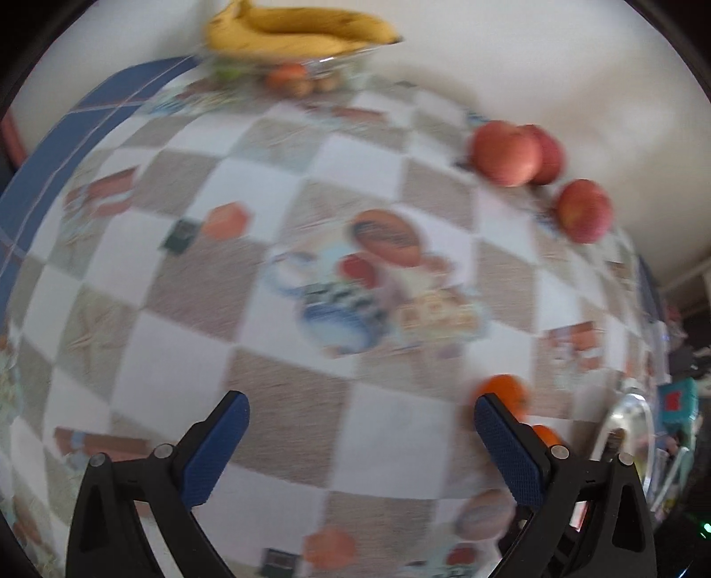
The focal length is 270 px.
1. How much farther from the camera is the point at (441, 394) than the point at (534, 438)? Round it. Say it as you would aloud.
Eight centimetres.
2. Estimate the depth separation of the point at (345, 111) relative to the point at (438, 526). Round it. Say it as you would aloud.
Nine centimetres.
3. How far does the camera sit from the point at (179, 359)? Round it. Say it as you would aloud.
Twelve centimetres.
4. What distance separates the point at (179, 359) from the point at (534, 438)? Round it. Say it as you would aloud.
Seventeen centimetres.
